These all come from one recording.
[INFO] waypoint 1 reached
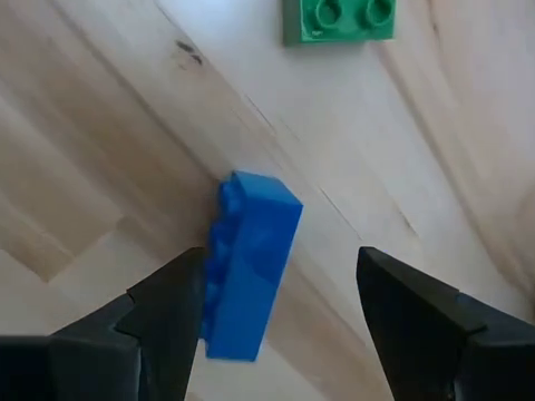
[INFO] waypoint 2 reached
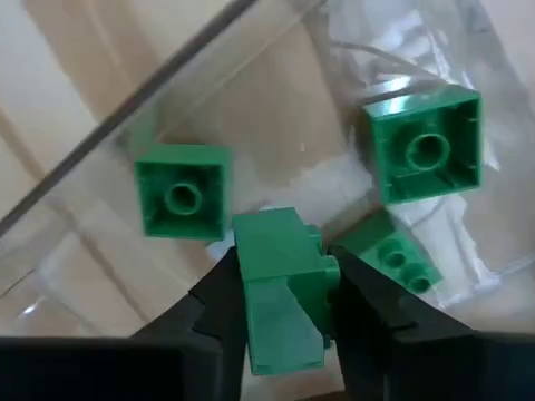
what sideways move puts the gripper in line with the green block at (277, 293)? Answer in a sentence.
With respect to the gripper tips, the lateral displacement of the green block at (277, 293) is 0.1 inches to the left.

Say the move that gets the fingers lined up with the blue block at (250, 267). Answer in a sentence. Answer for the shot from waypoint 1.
Pointing the fingers straight at the blue block at (250, 267) calls for a shift of 0.3 inches to the left and 0.3 inches down.

